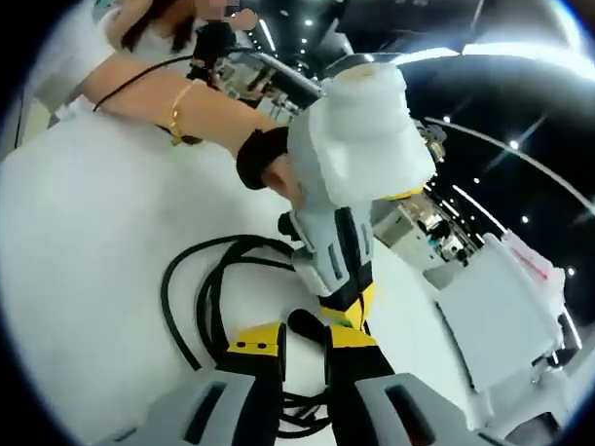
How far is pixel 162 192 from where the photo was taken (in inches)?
6.08

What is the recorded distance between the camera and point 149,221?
127mm

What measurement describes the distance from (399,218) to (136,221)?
376.6cm

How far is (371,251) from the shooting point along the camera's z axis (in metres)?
0.17

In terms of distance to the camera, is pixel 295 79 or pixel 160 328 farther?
pixel 295 79

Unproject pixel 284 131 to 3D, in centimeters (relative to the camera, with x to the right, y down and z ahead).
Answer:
(-0.9, -6.0, 12.7)

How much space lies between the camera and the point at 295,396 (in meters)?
0.10

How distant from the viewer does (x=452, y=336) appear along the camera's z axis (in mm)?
407

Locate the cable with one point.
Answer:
[200,303]

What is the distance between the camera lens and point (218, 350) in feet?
0.32

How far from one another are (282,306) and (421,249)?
9.242 ft

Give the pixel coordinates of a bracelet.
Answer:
(175, 108)

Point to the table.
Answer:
(78, 283)

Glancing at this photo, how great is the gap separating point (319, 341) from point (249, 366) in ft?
0.34

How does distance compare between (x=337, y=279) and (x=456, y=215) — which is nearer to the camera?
(x=337, y=279)

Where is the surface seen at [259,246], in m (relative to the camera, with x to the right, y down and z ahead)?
(-0.037, 0.023, 0.196)

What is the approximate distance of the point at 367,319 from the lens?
221 mm

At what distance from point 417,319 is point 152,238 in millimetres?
431

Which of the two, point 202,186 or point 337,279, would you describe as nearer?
point 337,279

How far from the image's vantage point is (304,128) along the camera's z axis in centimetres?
9.7
